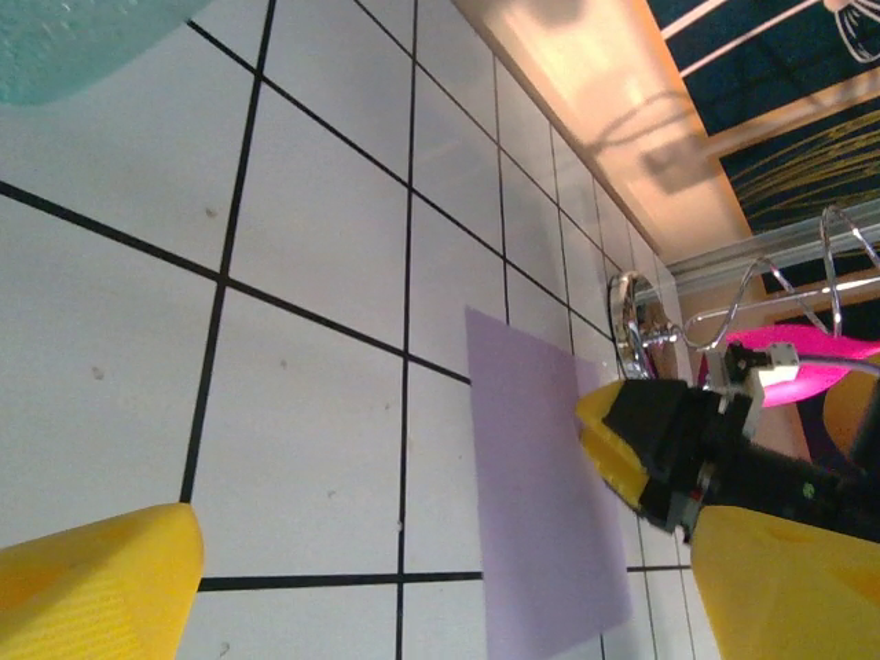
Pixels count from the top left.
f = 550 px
- the lilac paper @ <554, 569> ahead of fingertips along the approach axis: 16.3 centimeters
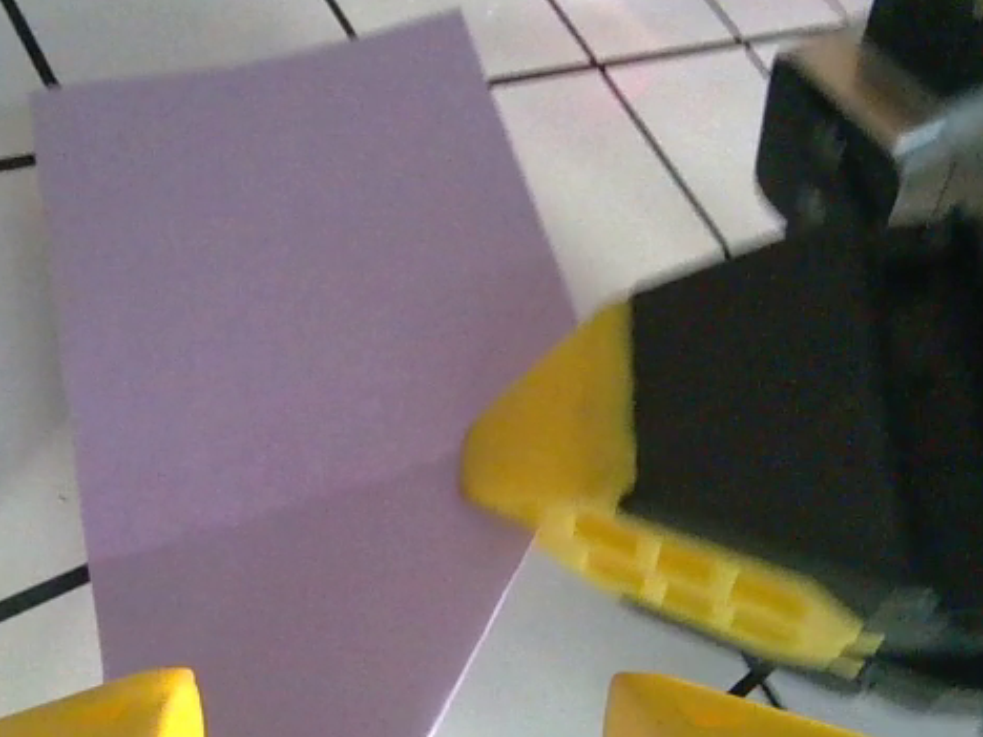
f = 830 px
- the paper @ <305, 316> ahead of fingertips along the approach axis: 8.6 centimeters
